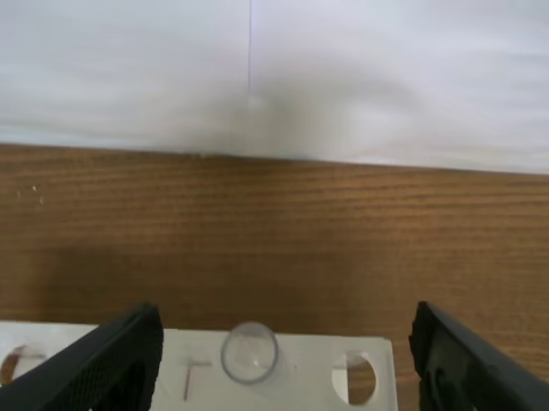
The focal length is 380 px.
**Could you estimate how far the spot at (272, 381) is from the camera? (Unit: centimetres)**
13.6 centimetres.

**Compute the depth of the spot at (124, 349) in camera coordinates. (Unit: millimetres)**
78 millimetres.

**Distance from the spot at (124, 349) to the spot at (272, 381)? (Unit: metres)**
0.075 metres.

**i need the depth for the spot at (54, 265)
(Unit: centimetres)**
24.3 centimetres.

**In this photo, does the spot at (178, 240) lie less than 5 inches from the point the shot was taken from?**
No.

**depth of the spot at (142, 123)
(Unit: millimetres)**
265 millimetres.

